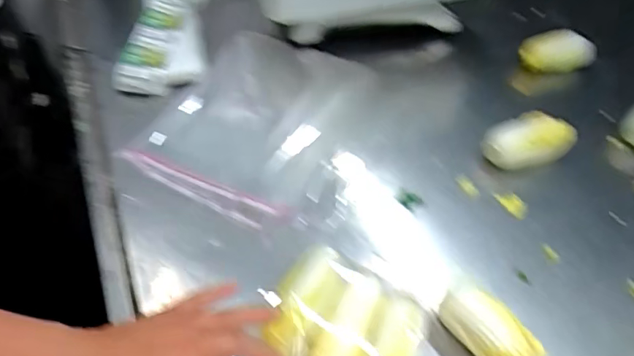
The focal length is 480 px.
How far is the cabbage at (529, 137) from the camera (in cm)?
61.9
